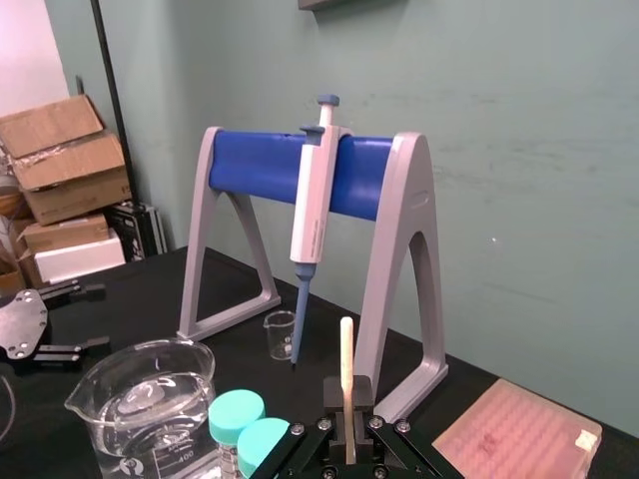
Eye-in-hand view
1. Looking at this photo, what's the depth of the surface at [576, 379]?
65.5 centimetres
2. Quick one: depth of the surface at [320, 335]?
53.7 centimetres
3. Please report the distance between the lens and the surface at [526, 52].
57.5 centimetres
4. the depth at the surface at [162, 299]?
65.4 centimetres
